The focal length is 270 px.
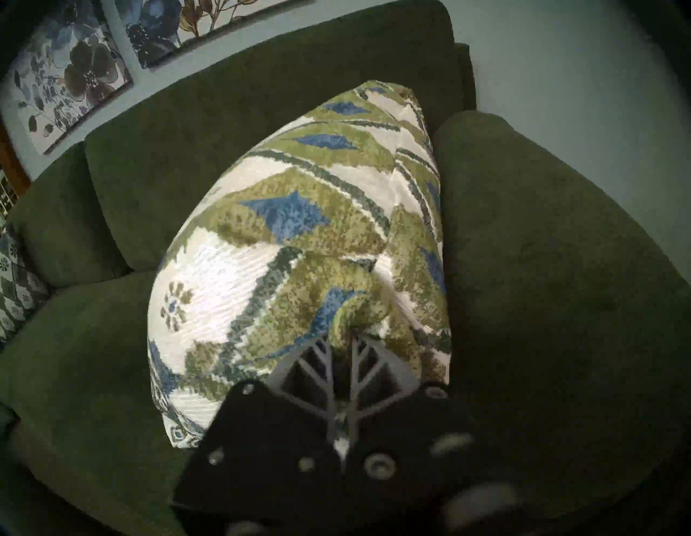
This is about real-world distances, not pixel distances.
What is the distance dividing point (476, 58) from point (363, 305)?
3.080 ft

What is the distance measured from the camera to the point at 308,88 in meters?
0.46

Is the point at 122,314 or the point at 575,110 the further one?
the point at 575,110

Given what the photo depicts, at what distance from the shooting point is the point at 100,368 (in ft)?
1.56

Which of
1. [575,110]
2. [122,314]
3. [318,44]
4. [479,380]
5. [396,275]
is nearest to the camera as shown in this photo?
[396,275]

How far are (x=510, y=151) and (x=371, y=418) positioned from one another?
28.5 cm

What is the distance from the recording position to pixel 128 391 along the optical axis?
1.377ft

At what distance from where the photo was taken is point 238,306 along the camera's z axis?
4.62 inches

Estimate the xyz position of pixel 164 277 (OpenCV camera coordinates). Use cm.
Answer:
(-10.0, 0.7, 14.0)

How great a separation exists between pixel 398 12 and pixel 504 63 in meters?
0.50

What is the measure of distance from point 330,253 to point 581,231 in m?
0.16

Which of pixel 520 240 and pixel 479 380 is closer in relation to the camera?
pixel 479 380

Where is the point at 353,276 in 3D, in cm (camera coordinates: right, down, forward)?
(0.5, 0.4, 11.2)

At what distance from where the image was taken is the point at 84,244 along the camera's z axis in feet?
2.29

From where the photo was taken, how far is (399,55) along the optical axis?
0.41 metres

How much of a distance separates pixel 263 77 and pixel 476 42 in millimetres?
644

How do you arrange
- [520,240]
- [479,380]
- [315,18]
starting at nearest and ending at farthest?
[479,380], [520,240], [315,18]

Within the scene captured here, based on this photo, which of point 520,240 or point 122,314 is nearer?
point 520,240

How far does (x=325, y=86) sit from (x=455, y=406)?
1.750ft

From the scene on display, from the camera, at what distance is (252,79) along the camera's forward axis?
18.54 inches

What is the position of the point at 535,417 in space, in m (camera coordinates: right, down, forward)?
(0.103, 0.080, 0.119)

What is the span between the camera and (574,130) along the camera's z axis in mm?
763

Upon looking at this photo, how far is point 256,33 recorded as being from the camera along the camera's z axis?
0.68 metres
